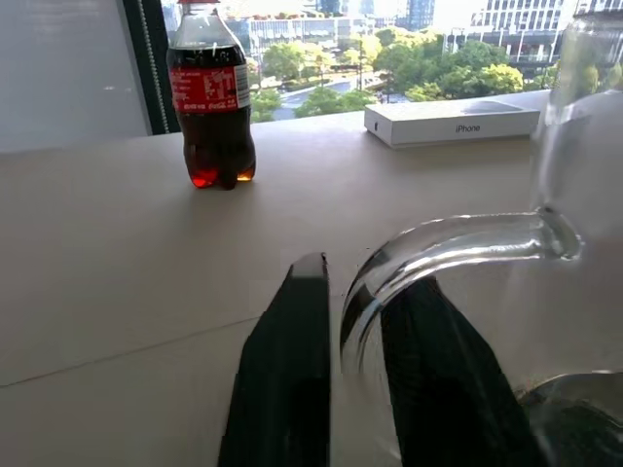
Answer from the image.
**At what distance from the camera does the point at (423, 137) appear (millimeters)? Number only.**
453

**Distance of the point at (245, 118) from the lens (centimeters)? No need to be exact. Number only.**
33

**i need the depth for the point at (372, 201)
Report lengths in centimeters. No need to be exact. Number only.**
31

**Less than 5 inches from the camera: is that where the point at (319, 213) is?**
No.

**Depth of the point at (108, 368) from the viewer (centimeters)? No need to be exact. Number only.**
15

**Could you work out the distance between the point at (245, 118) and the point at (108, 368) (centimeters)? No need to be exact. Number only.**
24

